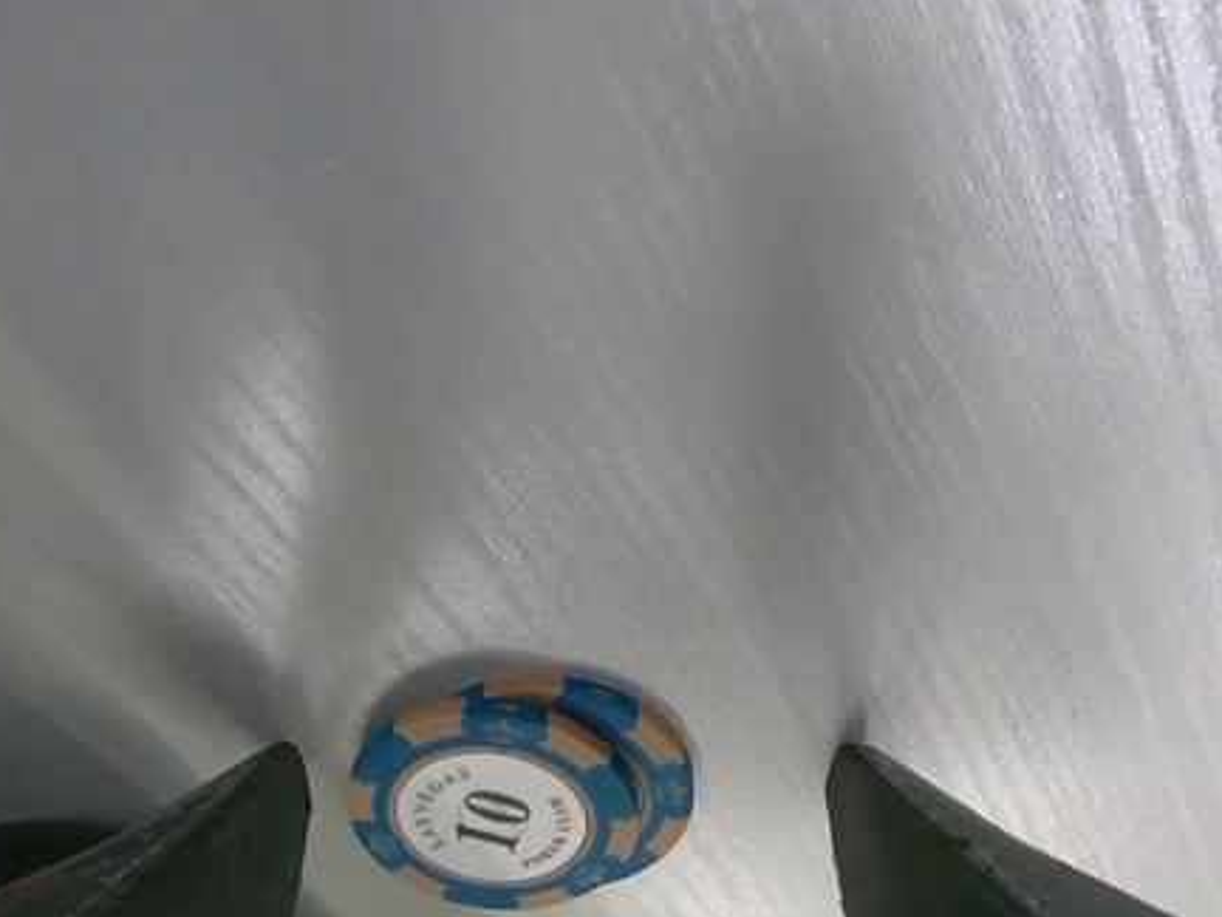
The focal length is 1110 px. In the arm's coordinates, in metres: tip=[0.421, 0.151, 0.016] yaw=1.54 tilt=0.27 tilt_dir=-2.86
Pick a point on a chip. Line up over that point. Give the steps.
Chip: pixel (487, 802)
Spot straight below the gripper: (568, 766)
Error right in the picture ≈ -0.010 m
Error up in the picture ≈ -0.002 m
Picture right, in the arm's axes = (cos(yaw), sin(yaw)) = (cos(1.54), sin(1.54)) = (0.031, 1.000)
Picture up, in the arm's axes = (-sin(yaw), cos(yaw)) = (-1.000, 0.031)
Move = error right × picture right + error up × picture up = -0.010 × (0.031, 1.000) + (-0.002) × (-1.000, 0.031) = (0.002, -0.010) m
Goal = tip + move = (0.421, 0.151) + (0.002, -0.010) = (0.423, 0.141) m
Distance to move = √(0.002² + (-0.010)²) = 0.010 m
Lined up already (within 0.02 m)? 0.010 < 0.02, so yes
